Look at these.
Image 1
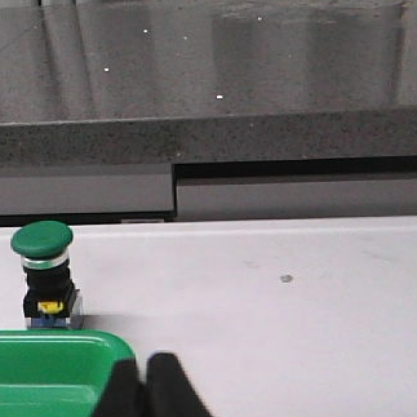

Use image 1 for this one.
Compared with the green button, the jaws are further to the right in the image.
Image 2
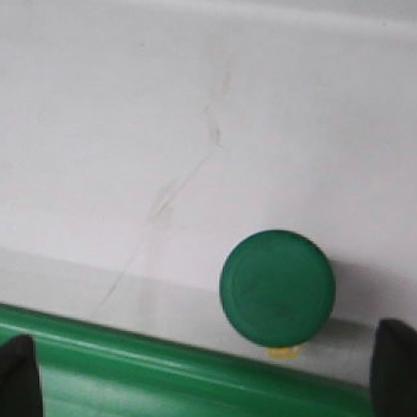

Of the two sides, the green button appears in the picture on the right.
